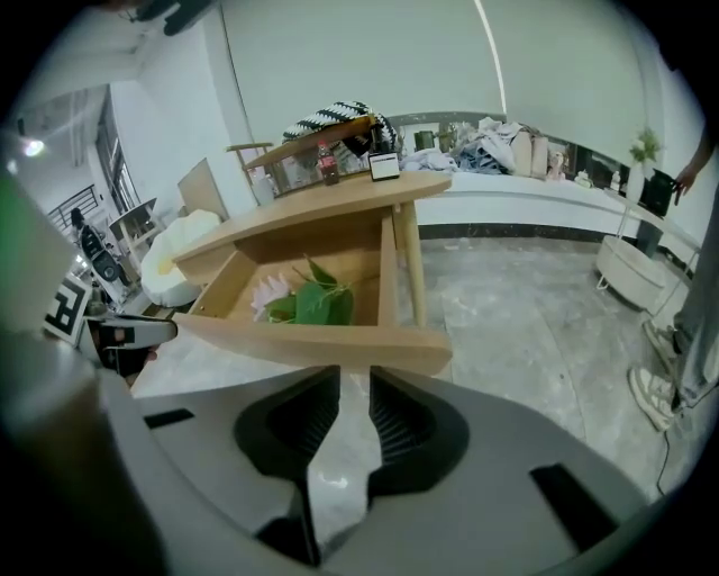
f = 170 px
From the spot at (403, 183), how far is the spot at (291, 178), in inches?
~44.9 in
What's the straight distance from the spot at (307, 209) over to the spot at (419, 153), in inches?
~42.8 in
How distant is the spot at (346, 136) from the spot at (353, 420), in inches?
~46.6 in
In this picture, how far from the camera is the spot at (307, 209), in inches?
~10.3 in
Compare the depth of the spot at (346, 136) and the spot at (353, 420); which is closer to the camera?
the spot at (353, 420)
Looking at this photo, what's the depth of the spot at (419, 153), in inches?
~35.5 in
If I'm looking through this camera, how far away is the spot at (503, 208), in inches?
~30.5 in
